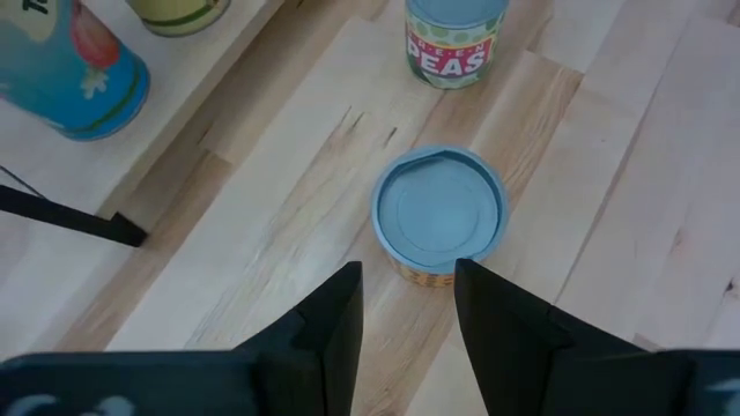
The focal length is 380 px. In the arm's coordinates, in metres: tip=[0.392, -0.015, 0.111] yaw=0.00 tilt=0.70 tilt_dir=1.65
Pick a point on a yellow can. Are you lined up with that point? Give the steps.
Yellow can: at (174, 17)
Spot straight below the gripper: (405, 313)
Offset right in the image ≈ -0.140 m
Offset up in the image ≈ 0.176 m
Image right, in the arm's axes = (cos(yaw), sin(yaw)) = (cos(0.00), sin(0.00)) = (1.000, 0.000)
Image up, in the arm's axes = (-sin(yaw), cos(yaw)) = (0.000, 1.000)
Move = offset right · image right + offset up · image up = -0.140 · (1.000, 0.000) + 0.176 · (0.000, 1.000) = (-0.140, 0.176) m
Goal = tip + move = (0.392, -0.015) + (-0.140, 0.176) = (0.252, 0.161) m
Distance to move = √((-0.140)² + 0.176²) = 0.225 m
Lined up (within 0.02 m)? 0.225 ≥ 0.02, so no
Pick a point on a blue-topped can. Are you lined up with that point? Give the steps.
Blue-topped can: at (73, 75)
Spot straight below the gripper: (405, 313)
Offset right in the image ≈ -0.166 m
Offset up in the image ≈ 0.111 m
Image right, in the arm's axes = (cos(yaw), sin(yaw)) = (cos(0.00), sin(0.00)) = (1.000, 0.000)
Image up, in the arm's axes = (-sin(yaw), cos(yaw)) = (0.000, 1.000)
Move = offset right · image right + offset up · image up = -0.166 · (1.000, 0.000) + 0.111 · (0.000, 1.000) = (-0.166, 0.111) m
Goal = tip + move = (0.392, -0.015) + (-0.166, 0.111) = (0.226, 0.096) m
Distance to move = √((-0.166)² + 0.111²) = 0.200 m
Lined up (within 0.02 m)? 0.200 ≥ 0.02, so no
